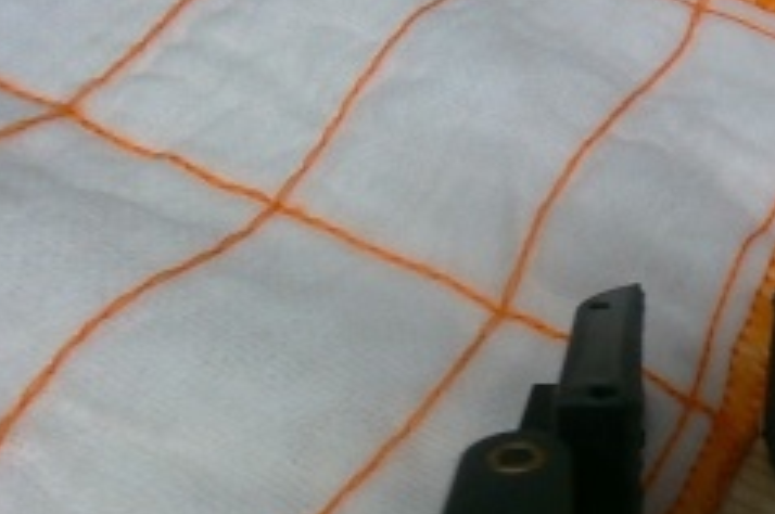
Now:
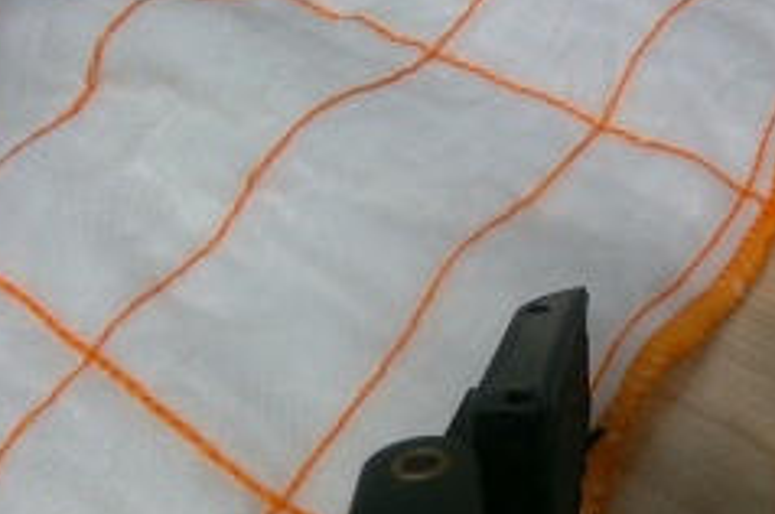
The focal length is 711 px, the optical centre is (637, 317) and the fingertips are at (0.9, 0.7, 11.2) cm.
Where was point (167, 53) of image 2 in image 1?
out of view
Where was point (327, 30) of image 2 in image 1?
[126, 183]
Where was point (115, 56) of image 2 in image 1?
out of view
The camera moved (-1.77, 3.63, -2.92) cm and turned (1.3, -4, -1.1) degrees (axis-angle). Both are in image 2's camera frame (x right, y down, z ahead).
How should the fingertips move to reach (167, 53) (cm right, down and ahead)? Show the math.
Match in image 1: out of view, so can't triangulate
Depth ≈ 16.0 cm
Right of the camera = (x - centre x) · depth / focal length = (167 - 637) · 16.0 / 711 = -10.6 cm
Down from the camera = (y - centre y) · depth / focal length = (53 - 317) · 16.0 / 711 = -5.9 cm
Offset = (right, down, depth) - fingertips = (-10.6, -5.9, 16.0) - (0.9, 0.7, 11.2) = (-11.5, -6.6, 4.8) cm
Is that point where the fingertips would close? no
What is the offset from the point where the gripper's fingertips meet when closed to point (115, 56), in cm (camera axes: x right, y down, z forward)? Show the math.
Match in image 1: out of view, so can't triangulate
Depth ≈ 16.0 cm
Right of the camera ≈ -11.9 cm
Down from the camera ≈ -6.0 cm
Offset = (right, down, depth) - fingertips = (-11.9, -6.0, 16.0) - (0.9, 0.7, 11.2) = (-12.8, -6.7, 4.8) cm
Is that point where the fingertips would close? no
